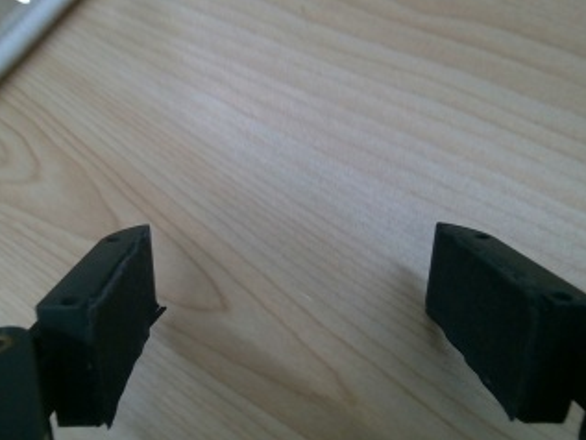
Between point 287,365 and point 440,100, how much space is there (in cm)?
9.4

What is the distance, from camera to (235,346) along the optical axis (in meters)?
0.11

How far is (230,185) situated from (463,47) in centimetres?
9.1

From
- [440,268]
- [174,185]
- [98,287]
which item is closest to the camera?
[98,287]

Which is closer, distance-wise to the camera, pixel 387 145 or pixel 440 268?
pixel 440 268

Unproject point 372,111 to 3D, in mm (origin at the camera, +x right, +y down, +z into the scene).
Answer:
(25, -35, 131)

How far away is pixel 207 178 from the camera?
0.403 ft

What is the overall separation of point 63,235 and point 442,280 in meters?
0.10

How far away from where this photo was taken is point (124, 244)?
0.08m

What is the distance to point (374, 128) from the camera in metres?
0.13

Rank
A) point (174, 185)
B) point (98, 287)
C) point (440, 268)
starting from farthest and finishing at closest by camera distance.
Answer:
point (174, 185)
point (440, 268)
point (98, 287)

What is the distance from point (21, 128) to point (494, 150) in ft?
0.50

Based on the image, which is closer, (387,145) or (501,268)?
(501,268)

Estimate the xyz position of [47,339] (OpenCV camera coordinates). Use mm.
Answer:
(-38, 19, 59)

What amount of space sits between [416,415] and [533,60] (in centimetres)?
11.7

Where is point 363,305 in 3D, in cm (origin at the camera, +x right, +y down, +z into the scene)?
(1.9, 2.3, 11.0)

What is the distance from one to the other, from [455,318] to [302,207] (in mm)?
52

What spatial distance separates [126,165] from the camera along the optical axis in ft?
0.41

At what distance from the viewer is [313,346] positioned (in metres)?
0.11

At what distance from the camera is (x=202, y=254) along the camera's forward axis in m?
0.12

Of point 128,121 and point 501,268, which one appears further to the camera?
point 128,121

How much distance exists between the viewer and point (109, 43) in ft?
0.47

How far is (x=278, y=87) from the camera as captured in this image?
0.13m
